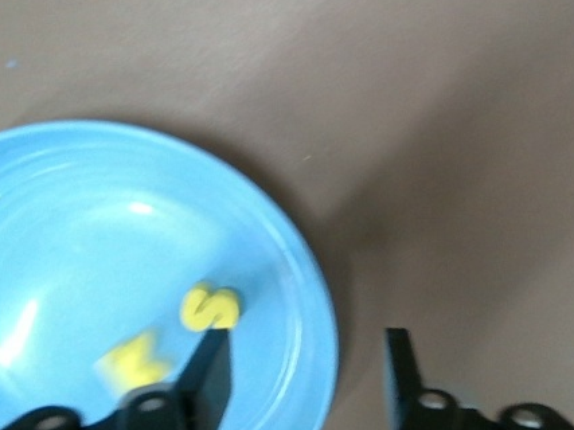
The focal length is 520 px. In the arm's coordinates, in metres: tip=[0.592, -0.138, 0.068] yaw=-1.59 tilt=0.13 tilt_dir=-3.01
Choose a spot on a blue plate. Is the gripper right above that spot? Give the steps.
Blue plate: pixel (61, 239)
Spot straight below the gripper: (311, 281)
Offset right in the image ~ -0.108 m
Offset up in the image ~ 0.015 m
Image right, in the arm's axes = (cos(yaw), sin(yaw)) = (cos(-1.59), sin(-1.59)) = (-0.019, -1.000)
Image up, in the arm's axes = (-sin(yaw), cos(yaw)) = (1.000, -0.019)
Move = offset right * image right + offset up * image up = -0.108 * (-0.019, -1.000) + 0.015 * (1.000, -0.019) = (0.017, 0.108) m
Target = tip + move = (0.592, -0.138) + (0.017, 0.108) = (0.609, -0.030) m
Distance to move = sqrt(0.017**2 + 0.108**2) = 0.109 m
Lined up (within 0.02 m)? 0.109 >= 0.02, so no
